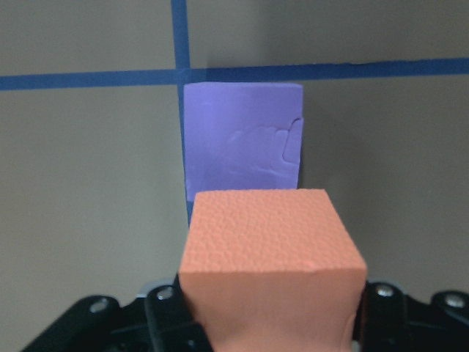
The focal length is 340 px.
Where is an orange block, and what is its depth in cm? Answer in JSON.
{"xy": [272, 270], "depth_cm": 10.4}
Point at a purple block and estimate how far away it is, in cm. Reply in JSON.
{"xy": [243, 127], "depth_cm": 17.1}
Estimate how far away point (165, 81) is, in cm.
22.8
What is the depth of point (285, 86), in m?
0.165
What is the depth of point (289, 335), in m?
0.115
